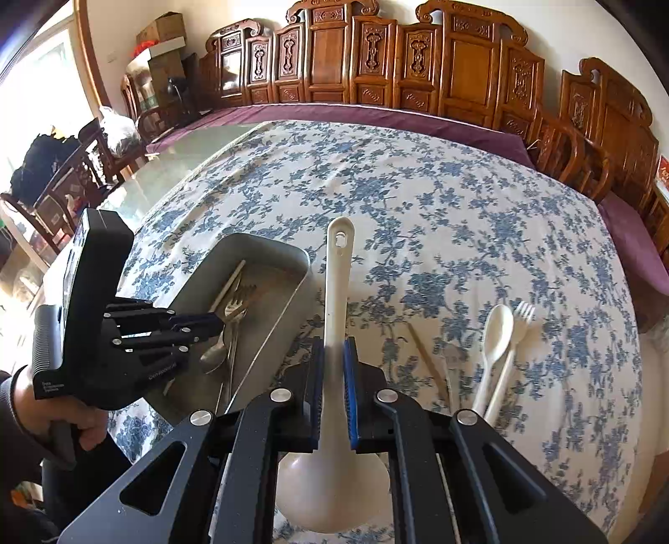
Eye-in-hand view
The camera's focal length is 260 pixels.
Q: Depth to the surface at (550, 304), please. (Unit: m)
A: About 0.246 metres
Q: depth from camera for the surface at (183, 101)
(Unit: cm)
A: About 119.8 centimetres
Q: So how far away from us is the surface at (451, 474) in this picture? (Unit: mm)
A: About 54 millimetres
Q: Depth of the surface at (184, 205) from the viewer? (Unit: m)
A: About 0.431 metres
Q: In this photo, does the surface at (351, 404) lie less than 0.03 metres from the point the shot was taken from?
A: No
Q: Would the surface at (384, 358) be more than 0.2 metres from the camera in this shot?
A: Yes
